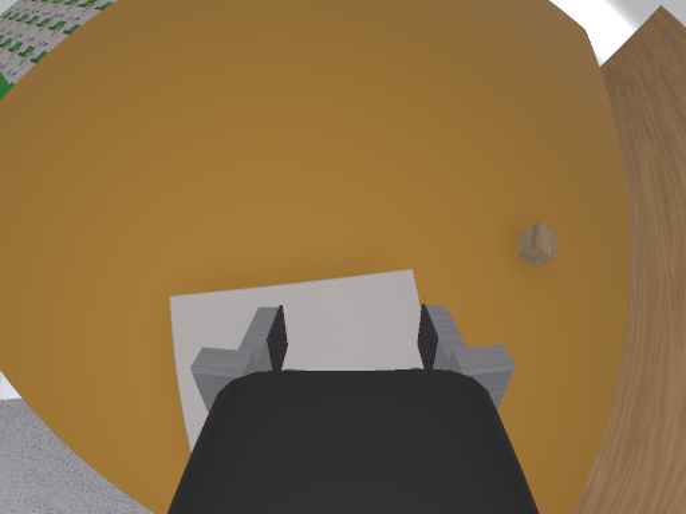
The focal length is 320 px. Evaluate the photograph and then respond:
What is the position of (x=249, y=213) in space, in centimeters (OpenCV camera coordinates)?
(-7.2, -3.4, 23.7)

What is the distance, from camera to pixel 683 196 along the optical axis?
1.152 ft

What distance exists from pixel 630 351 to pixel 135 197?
0.732 m

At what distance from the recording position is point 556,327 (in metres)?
0.267

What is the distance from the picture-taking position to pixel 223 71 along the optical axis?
0.902 ft

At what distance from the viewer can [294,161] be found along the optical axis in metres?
0.258

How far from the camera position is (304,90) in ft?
0.938

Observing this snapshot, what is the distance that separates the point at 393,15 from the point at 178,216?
0.415 m

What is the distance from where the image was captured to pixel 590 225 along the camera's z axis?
12.85 inches

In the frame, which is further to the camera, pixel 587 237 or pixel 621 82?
pixel 621 82

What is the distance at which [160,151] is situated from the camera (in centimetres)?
23.5

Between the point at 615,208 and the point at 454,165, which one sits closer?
the point at 454,165

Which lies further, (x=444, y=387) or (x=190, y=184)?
(x=190, y=184)

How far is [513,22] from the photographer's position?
486 millimetres

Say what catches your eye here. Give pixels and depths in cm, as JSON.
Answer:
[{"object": "cube", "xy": [537, 244], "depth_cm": 25.5}]

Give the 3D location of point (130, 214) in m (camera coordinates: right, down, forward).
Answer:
(-0.173, -0.034, 0.215)

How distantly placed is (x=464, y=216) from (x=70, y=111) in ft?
1.417

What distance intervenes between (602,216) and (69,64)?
0.757 metres
